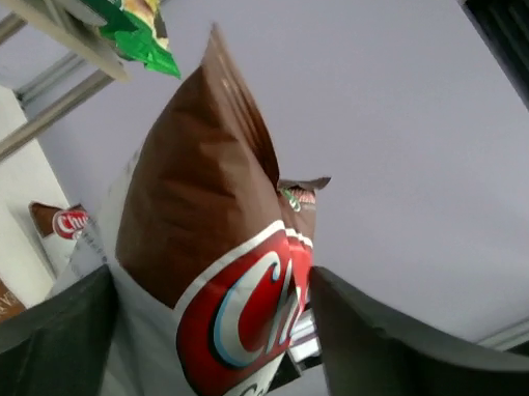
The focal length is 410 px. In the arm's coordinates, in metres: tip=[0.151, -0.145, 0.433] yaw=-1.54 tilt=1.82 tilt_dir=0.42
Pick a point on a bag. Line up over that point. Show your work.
Bag: pixel (201, 233)
Going straight down, the gripper lands at: (215, 268)
Gap right in the image ≈ -0.025 m
Gap up in the image ≈ -0.026 m (measured parallel to the ground, though from here the point appears above the landing spot)
Image right, in the arm's axes = (cos(yaw), sin(yaw)) = (cos(-1.54), sin(-1.54)) = (0.031, -1.000)
Image up, in the arm's axes = (-sin(yaw), cos(yaw)) = (1.000, 0.031)
Move = gap right × image right + gap up × image up = -0.025 × (0.031, -1.000) + (-0.026) × (1.000, 0.031) = (-0.027, 0.024) m
Goal = tip + move = (0.151, -0.145) + (-0.027, 0.024) = (0.124, -0.121) m
Length of the move = √((-0.027)² + 0.024²) = 0.036 m
Lined up before moving (within 0.02 m)? 0.036 ≥ 0.02, so no
